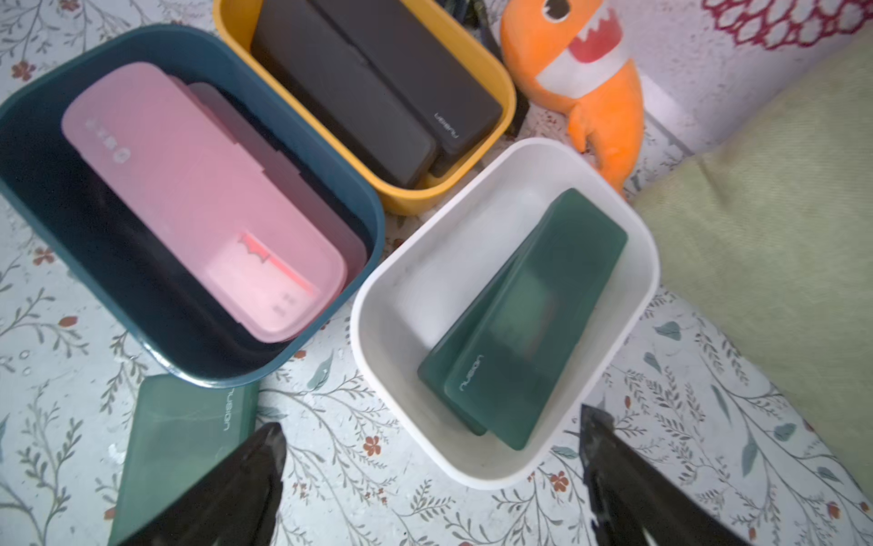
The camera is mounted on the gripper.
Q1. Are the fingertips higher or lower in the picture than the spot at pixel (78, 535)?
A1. Higher.

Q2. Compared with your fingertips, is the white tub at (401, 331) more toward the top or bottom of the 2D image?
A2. Top.

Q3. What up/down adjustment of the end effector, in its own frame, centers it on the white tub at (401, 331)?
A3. Down by 7.8 cm.

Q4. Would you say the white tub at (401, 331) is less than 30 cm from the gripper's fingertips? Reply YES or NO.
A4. YES.

